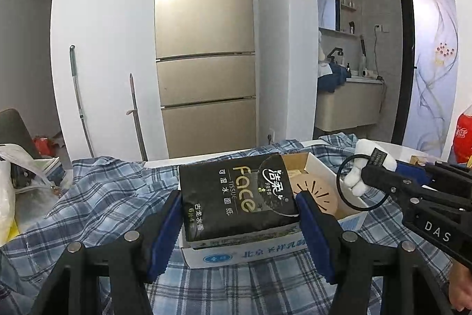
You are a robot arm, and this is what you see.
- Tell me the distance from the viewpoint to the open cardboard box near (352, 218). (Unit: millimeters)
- 231 millimeters
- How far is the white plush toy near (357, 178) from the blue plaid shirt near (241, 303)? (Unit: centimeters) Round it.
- 17 centimeters
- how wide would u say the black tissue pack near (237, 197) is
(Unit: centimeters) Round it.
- 6 centimeters
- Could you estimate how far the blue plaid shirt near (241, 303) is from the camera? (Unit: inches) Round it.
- 7 inches
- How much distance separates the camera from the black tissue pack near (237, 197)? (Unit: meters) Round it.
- 0.11 meters
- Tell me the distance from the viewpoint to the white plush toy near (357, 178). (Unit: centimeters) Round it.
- 17 centimeters
